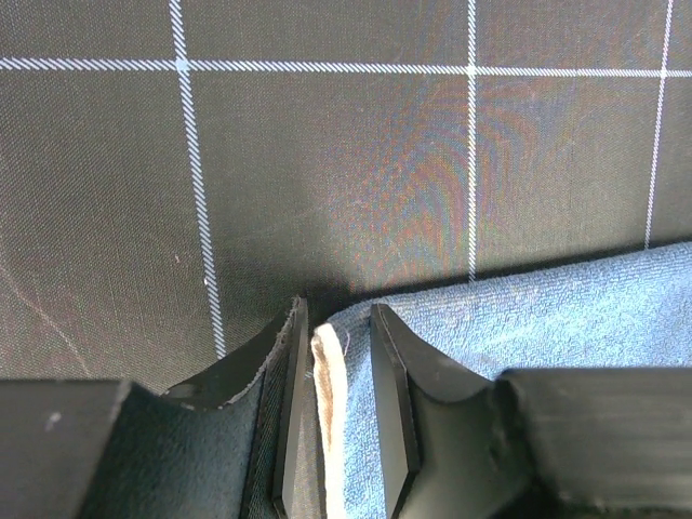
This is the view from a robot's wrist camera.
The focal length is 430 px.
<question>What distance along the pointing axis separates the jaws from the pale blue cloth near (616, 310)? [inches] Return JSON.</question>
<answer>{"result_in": 1.2}</answer>
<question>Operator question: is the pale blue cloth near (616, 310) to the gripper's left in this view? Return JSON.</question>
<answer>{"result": false}</answer>
